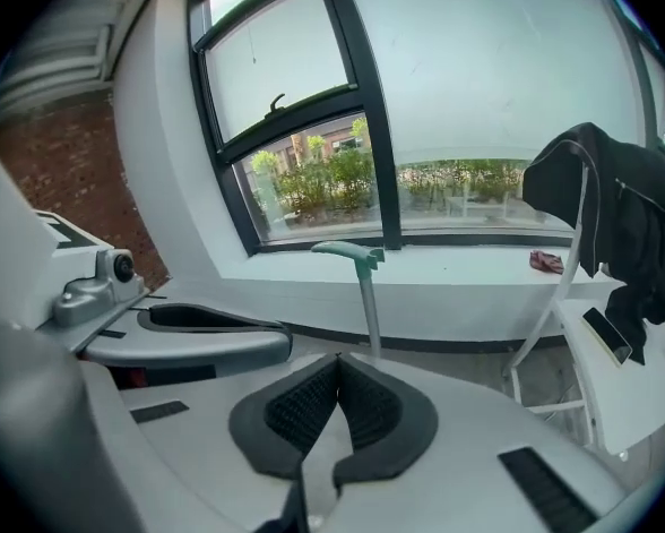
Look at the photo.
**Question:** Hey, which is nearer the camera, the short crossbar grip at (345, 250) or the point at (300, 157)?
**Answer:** Of the short crossbar grip at (345, 250) and the point at (300, 157), the lower depth value goes to the short crossbar grip at (345, 250).

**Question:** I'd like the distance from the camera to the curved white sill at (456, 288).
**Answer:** Along the camera's viewing axis, the curved white sill at (456, 288) is 49.2 cm out.

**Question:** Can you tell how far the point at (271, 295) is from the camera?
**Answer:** The point at (271, 295) appears at a camera distance of 87.4 cm.

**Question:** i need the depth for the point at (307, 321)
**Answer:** The scene depth at the point at (307, 321) is 88.9 cm.

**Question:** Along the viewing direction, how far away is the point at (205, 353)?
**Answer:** From the lens, the point at (205, 353) is about 6.6 cm away.

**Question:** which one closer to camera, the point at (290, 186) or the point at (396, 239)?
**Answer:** Depth-wise, of the point at (290, 186) and the point at (396, 239), the nearer is the point at (396, 239).

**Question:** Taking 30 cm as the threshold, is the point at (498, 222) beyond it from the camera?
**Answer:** Yes

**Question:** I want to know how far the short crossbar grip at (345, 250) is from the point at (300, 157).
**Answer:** A string stretched from the short crossbar grip at (345, 250) to the point at (300, 157) would measure 82.9 cm.

